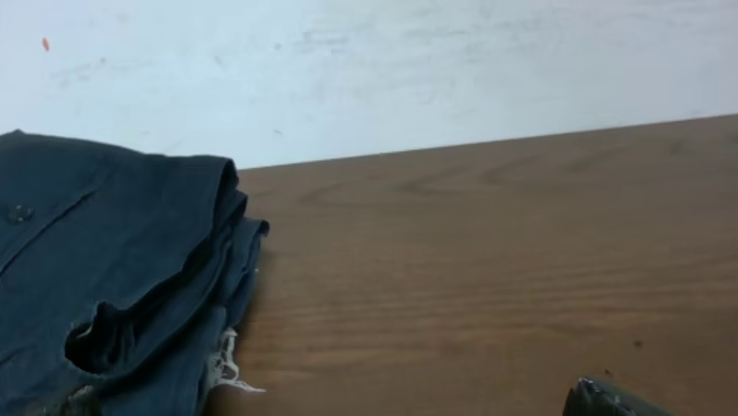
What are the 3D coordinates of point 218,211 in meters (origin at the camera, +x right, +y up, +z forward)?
(-0.105, -0.002, 0.335)

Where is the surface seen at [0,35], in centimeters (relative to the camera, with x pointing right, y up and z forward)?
(-37.7, 17.7, 48.2)

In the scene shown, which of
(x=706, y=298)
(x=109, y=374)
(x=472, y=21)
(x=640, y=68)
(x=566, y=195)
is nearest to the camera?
(x=109, y=374)

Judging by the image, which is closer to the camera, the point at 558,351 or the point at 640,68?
the point at 558,351

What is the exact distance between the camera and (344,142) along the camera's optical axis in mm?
608

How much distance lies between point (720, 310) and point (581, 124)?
352mm

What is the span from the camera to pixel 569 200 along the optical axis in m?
0.51

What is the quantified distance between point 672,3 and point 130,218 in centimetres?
64.3

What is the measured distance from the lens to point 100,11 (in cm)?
49.2

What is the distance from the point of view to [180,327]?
0.25 meters

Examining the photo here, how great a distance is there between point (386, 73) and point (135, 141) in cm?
30.1

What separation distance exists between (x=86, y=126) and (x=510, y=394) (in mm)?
512

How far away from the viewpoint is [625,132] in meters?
0.66

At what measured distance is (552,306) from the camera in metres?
0.37

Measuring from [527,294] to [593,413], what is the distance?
1.003 ft

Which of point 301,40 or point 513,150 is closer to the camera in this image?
point 301,40

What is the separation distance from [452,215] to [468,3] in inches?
9.74

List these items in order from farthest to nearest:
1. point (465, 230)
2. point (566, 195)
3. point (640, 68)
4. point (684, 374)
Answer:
point (640, 68) → point (566, 195) → point (465, 230) → point (684, 374)

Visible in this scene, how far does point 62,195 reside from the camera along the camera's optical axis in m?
0.32

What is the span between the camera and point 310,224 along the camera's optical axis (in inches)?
18.96

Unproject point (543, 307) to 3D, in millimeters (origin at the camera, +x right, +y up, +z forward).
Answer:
(128, -74, 367)

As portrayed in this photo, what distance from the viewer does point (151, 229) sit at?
0.31 metres

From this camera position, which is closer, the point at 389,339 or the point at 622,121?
the point at 389,339
